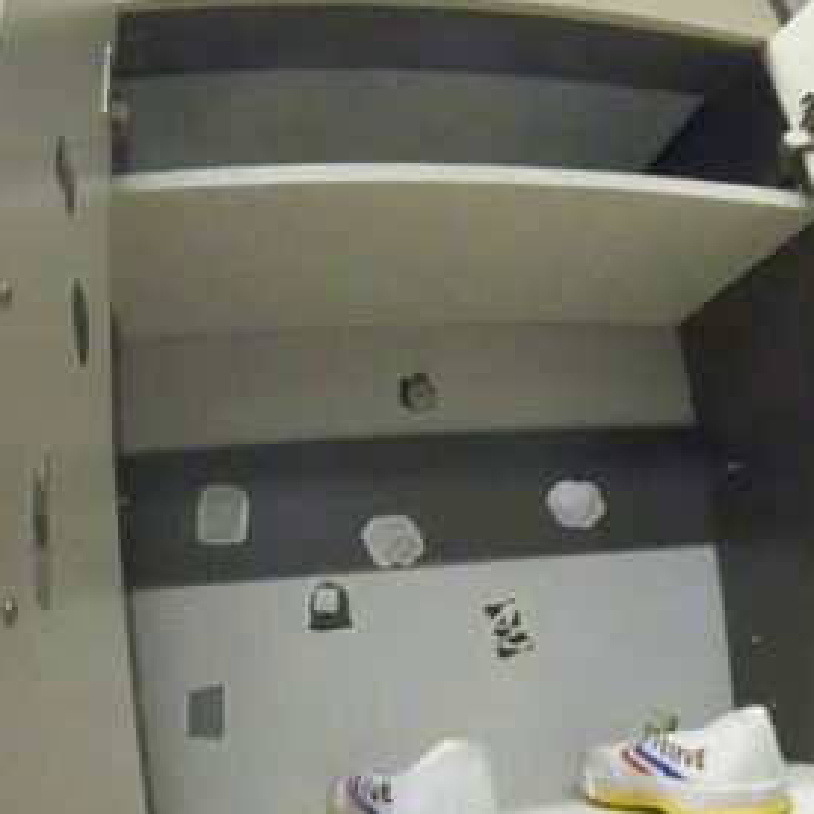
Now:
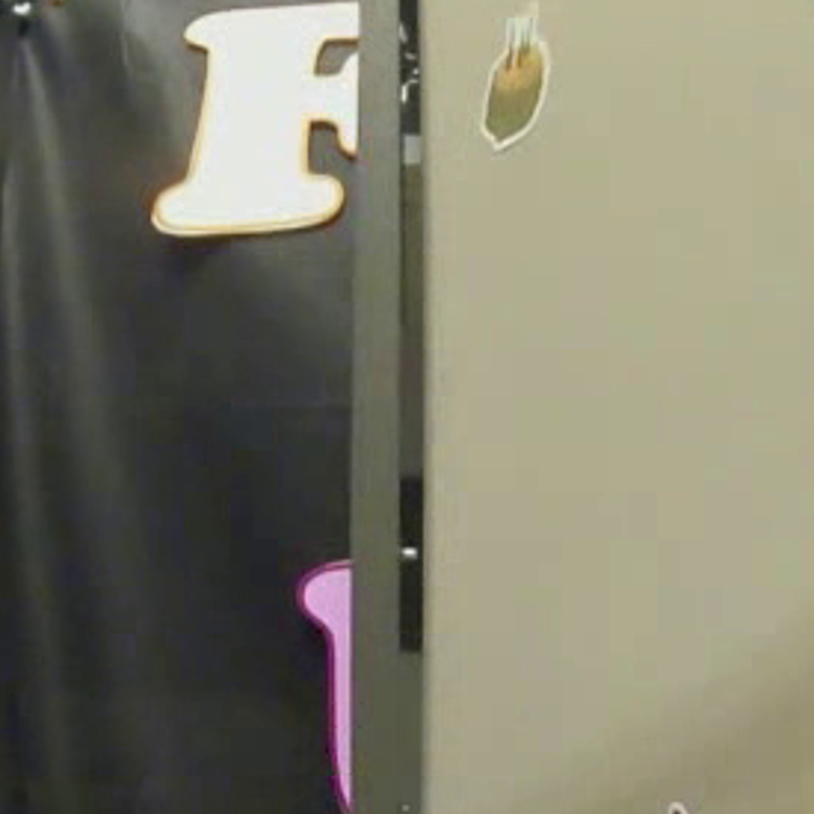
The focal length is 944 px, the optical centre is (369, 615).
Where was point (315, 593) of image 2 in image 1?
hidden
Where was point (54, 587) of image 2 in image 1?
out of view
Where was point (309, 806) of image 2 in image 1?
hidden
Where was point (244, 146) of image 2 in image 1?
hidden
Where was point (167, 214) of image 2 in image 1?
out of view
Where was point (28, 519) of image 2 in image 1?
out of view
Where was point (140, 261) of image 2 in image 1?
out of view
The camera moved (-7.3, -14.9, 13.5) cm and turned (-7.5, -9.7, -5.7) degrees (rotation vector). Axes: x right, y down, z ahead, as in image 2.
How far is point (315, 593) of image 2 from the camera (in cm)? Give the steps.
Match in image 1: hidden, so can't triangulate
Depth by eye ≈ 76.2 cm
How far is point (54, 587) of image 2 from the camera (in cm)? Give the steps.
Match in image 1: out of view, so can't triangulate
Depth by eye ≈ 78.8 cm
